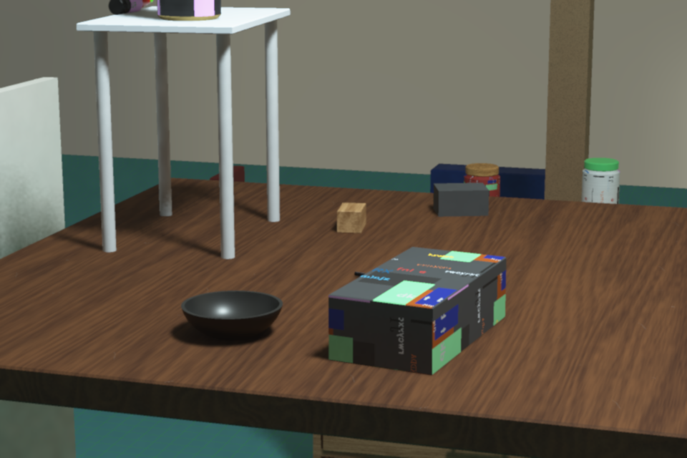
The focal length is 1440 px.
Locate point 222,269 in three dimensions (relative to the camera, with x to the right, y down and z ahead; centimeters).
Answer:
(-12.1, 4.1, 144.9)

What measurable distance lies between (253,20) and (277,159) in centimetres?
20.5

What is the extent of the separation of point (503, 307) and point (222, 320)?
25.6 cm

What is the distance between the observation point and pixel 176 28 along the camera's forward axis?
1.43m

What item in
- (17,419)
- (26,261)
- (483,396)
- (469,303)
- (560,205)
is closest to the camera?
(483,396)

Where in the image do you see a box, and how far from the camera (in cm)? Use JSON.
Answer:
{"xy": [416, 310], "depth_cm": 112.5}

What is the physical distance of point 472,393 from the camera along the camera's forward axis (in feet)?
3.58

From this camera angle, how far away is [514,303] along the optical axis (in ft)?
4.36

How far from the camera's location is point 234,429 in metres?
3.26

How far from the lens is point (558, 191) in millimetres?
3027

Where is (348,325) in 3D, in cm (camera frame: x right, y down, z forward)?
(0.4, 7.7, 115.5)

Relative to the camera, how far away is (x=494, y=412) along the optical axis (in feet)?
3.45

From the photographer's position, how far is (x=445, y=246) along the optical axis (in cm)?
153.9

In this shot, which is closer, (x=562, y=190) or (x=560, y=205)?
(x=560, y=205)

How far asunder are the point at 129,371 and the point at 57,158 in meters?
0.86

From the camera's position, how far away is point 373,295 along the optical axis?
3.785 ft

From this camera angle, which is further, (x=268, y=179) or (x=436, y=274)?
(x=268, y=179)

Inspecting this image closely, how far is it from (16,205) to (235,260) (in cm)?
48.6
